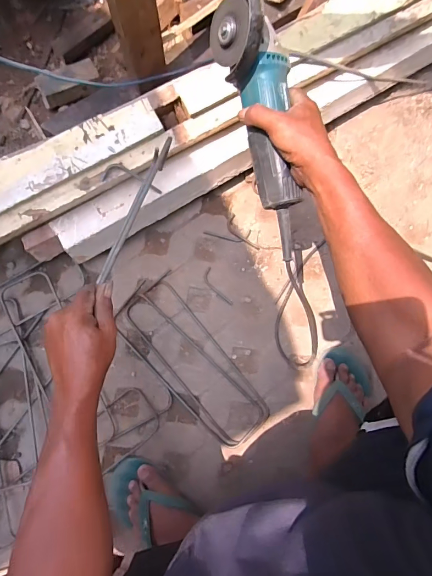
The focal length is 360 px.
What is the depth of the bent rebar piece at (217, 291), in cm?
73.8
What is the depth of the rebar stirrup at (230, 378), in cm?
70.3
